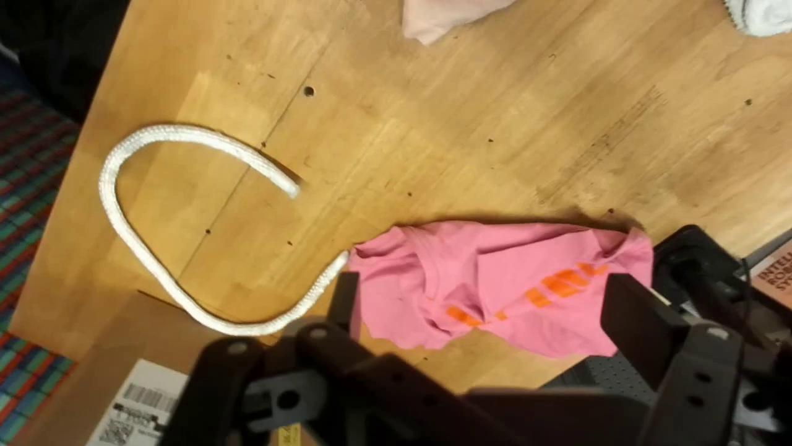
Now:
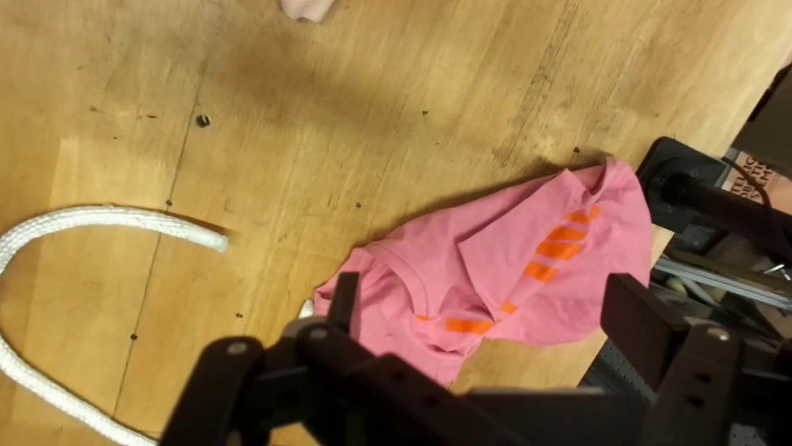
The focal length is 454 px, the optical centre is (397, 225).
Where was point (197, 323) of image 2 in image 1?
[256, 238]
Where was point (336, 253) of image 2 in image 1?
[380, 224]
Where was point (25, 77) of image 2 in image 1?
[186, 19]
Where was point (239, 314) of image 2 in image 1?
[289, 242]
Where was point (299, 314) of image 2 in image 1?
[334, 260]
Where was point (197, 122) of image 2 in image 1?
[304, 91]
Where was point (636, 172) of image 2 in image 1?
[654, 247]
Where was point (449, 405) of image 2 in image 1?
on the gripper
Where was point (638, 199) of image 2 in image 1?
[645, 271]
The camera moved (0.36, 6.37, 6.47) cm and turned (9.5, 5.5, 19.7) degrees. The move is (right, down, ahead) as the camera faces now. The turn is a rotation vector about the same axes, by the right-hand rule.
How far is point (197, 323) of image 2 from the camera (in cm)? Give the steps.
In image 1: (256, 238)
Lens distortion: small
Corrected for the turn = (256, 238) rotated by (-9.5, -5.5, -19.7) degrees = (230, 373)
Parallax in y = 373 - 323 = 50 px
Pixels from centre = 373 - 225 = 148 px
Depth = (focal length * move down - pixels from centre * move ahead) / parallax = (454 * 6.37 - 148 * 6.47) / 50 = (2891.98 - 957.56) / 50 = 1934.42 / 50 = 38.7 cm
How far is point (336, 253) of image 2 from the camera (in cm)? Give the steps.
In image 1: (380, 224)
Lens distortion: small
Corrected for the turn = (380, 224) rotated by (-9.5, -5.5, -19.7) degrees = (350, 312)
Parallax in y = 312 - 253 = 59 px
Pixels from centre = 312 - 225 = 87 px
Depth = (focal length * move down - pixels from centre * move ahead) / parallax = (454 * 6.37 - 87 * 6.47) / 59 = (2891.98 - 562.89) / 59 = 2329.09 / 59 = 39.5 cm
